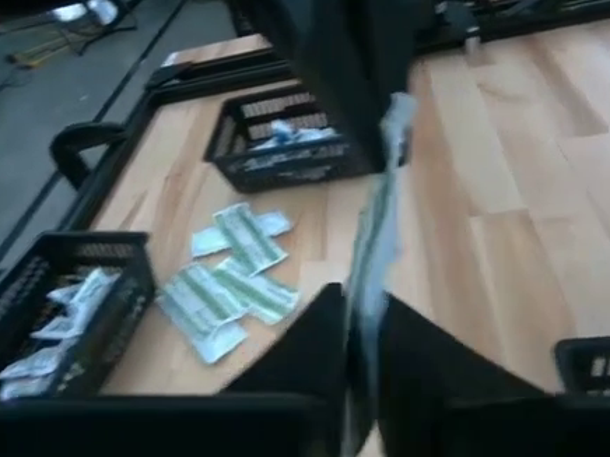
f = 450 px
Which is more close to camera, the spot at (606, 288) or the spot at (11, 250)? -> The spot at (606, 288).
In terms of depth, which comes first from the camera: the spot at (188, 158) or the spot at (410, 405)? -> The spot at (410, 405).
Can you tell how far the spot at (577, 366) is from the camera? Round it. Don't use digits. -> Twenty centimetres.
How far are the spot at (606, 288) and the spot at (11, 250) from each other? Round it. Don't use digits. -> Two hundred twenty-eight centimetres.
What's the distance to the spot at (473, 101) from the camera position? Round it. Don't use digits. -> Forty-six centimetres.
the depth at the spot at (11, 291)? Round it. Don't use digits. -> Thirty-five centimetres.
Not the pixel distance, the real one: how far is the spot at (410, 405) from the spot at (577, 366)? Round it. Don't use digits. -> Seventeen centimetres.
